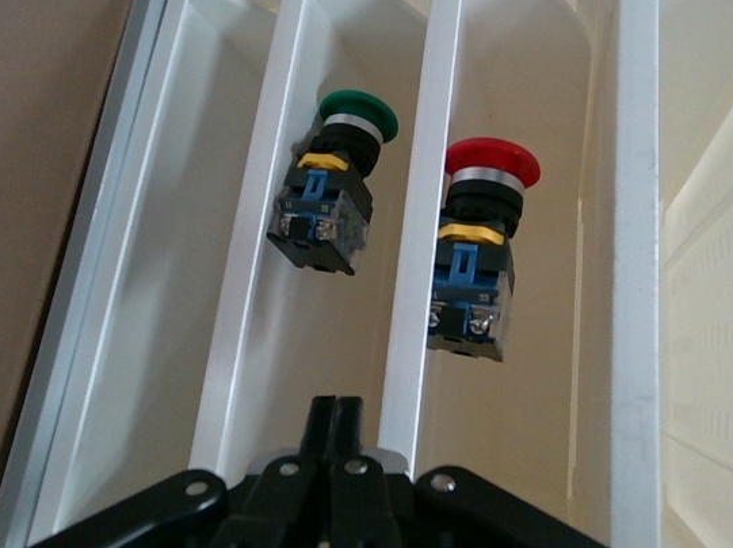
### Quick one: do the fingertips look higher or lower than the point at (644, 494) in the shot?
In the shot, the fingertips appear higher than the point at (644, 494).

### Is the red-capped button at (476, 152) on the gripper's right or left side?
Right, as far as I can tell.

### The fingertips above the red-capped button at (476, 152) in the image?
No.

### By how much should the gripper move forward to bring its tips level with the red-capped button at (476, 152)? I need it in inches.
I'd say 1.4 inches.

